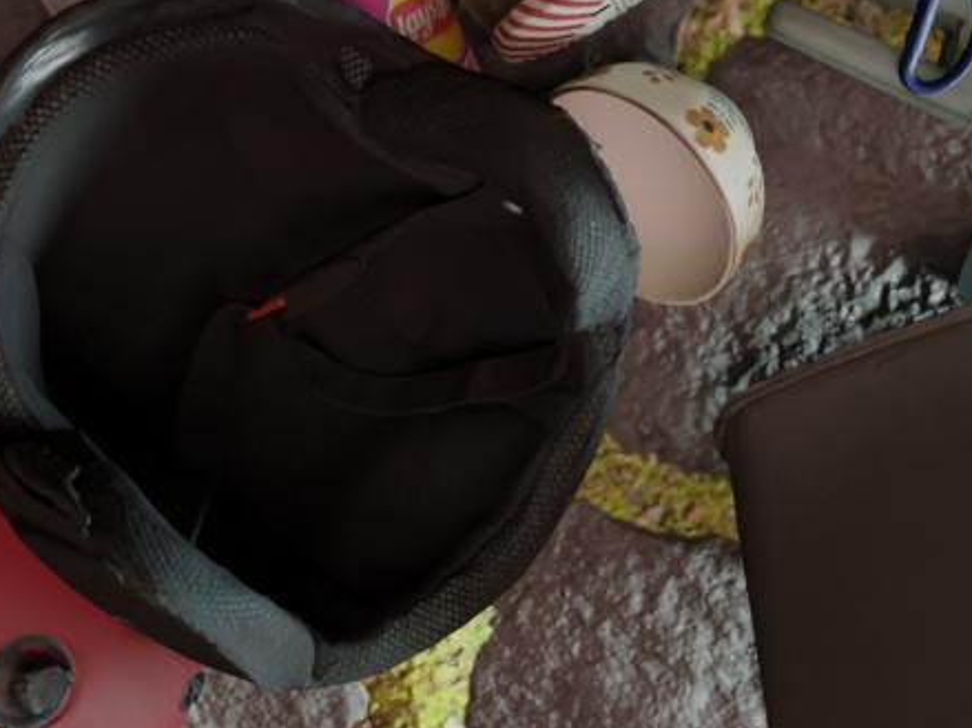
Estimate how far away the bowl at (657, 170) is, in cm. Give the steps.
Edges: (616, 63), (715, 295)
Real span ~ 11.3 cm
Apparent span = sqrt((715 - 616)**2 + (295 - 63)**2) = 252 px
Focal length ~ 2030 px
Distance from the camera = focal length * real span / apparent span = 2030 * 11.3 / 252 = 91.0 cm
